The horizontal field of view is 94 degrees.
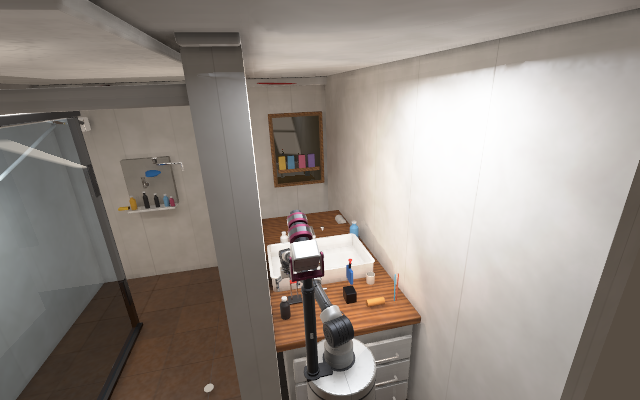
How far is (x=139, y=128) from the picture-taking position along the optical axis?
11.964 ft

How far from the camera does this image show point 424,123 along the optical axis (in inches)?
69.99

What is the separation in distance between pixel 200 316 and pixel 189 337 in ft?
1.03

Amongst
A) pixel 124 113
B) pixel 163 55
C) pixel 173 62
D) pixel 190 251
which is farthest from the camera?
pixel 190 251

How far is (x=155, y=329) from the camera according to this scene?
3297mm

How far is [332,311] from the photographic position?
1439 mm

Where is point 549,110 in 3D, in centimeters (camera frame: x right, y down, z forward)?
(78.2, -30.5, 102.7)

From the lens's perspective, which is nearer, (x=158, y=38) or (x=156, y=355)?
(x=158, y=38)

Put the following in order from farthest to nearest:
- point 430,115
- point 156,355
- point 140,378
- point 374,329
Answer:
point 156,355 > point 140,378 > point 374,329 > point 430,115

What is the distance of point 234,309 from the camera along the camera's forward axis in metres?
1.23

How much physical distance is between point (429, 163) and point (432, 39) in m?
0.76

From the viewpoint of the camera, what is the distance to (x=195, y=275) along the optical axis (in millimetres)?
4255

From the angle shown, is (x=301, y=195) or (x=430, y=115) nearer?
(x=430, y=115)

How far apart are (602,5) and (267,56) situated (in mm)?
1244

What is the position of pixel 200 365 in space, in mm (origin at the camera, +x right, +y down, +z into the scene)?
(-1125, 1558, 2838)

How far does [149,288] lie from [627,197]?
460.3 centimetres

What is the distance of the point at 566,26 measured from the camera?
0.94 m

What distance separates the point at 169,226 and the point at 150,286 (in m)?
0.83

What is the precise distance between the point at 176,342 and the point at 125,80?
108.56 inches

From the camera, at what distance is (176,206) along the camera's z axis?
404.7 centimetres

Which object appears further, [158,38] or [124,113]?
[124,113]

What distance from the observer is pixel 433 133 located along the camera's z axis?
170.0cm

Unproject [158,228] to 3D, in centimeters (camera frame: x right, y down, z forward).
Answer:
(-219.2, 38.7, 409.0)
